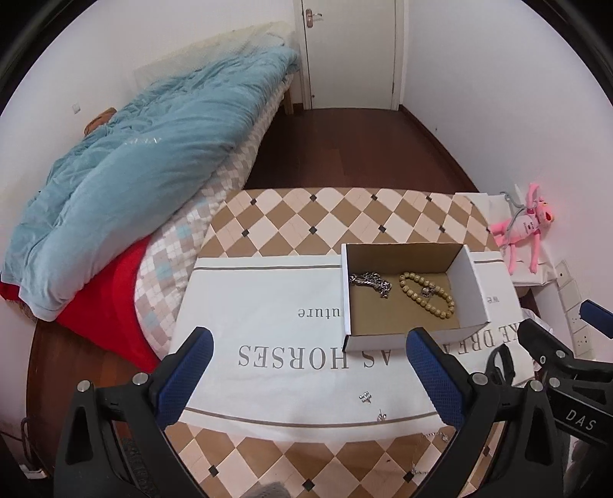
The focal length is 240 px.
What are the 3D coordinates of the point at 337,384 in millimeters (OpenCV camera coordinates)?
(36, 151, 258)

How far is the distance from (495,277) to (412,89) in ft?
6.579

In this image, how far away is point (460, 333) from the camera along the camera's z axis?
0.743 feet

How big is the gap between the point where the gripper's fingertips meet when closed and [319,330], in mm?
180

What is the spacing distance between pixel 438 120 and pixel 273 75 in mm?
1165

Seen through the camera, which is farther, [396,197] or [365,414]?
[396,197]

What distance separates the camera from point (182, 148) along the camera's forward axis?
0.381 m

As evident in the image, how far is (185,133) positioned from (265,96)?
1.733 ft

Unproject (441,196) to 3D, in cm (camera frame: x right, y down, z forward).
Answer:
(28.8, -13.7, 43.6)

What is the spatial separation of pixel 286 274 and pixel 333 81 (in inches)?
83.68

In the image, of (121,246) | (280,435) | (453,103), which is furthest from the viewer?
(453,103)

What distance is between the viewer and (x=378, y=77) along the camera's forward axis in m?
1.598

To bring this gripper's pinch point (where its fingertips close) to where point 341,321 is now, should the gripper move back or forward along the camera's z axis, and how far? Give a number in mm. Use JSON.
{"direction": "forward", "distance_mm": 175}

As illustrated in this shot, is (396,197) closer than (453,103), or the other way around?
(396,197)

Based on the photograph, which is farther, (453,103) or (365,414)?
(453,103)

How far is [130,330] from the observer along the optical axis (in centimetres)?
30.8

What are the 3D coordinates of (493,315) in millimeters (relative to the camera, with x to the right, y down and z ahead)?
(294, 87, 281)

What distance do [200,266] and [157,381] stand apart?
0.342 m

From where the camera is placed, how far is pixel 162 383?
0.206 ft

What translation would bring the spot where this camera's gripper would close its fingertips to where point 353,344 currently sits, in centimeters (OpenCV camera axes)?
(5.2, 6.1, 12.1)

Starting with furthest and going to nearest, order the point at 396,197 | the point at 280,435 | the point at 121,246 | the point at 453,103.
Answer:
the point at 453,103 → the point at 396,197 → the point at 121,246 → the point at 280,435

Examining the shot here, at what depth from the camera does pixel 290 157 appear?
1383 mm

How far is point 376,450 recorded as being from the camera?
0.660 ft

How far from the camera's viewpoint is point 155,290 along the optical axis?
325mm

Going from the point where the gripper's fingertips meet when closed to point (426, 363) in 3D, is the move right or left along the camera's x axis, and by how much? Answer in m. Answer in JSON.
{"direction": "right", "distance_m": 0.051}

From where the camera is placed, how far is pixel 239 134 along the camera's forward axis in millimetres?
526

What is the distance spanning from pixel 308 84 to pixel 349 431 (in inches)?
91.75
